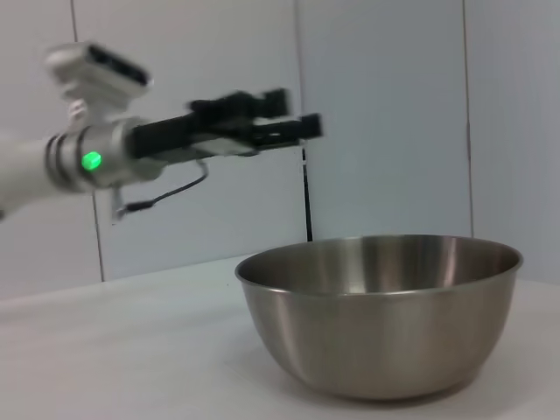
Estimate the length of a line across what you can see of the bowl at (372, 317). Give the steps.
Physical span ≈ 17.2 cm
Edge pixels: (254, 321), (507, 314)
Span in the image = sqrt((507 - 254)^2 + (321 - 314)^2) = 253 px
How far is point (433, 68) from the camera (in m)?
0.743
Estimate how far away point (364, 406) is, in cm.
36.5
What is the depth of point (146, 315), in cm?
63.2
